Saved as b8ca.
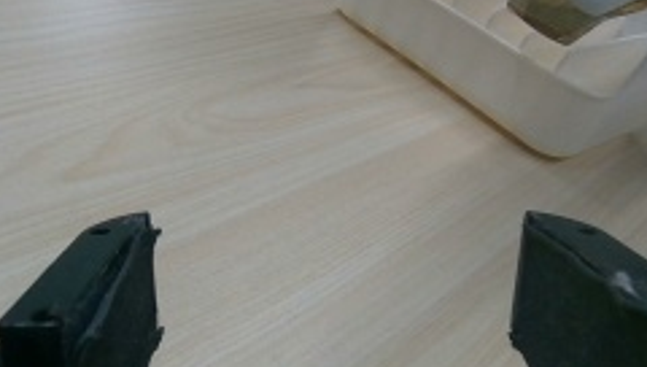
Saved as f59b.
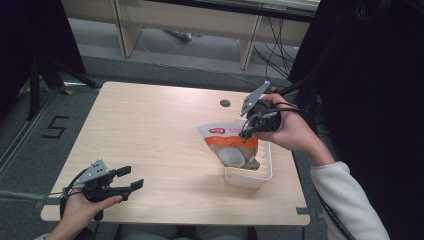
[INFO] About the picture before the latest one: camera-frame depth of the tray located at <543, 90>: 34 centimeters.
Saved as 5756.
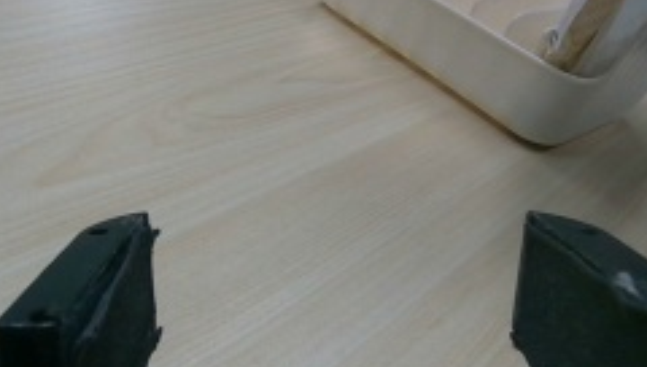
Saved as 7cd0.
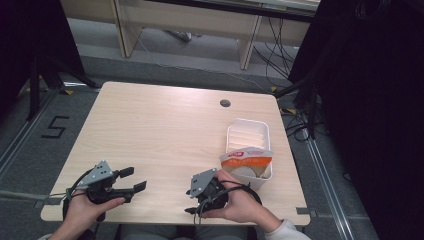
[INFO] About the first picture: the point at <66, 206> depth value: 23 centimeters.
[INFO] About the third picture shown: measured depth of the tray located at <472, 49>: 36 centimeters.
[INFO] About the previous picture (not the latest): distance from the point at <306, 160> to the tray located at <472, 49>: 14 centimeters.
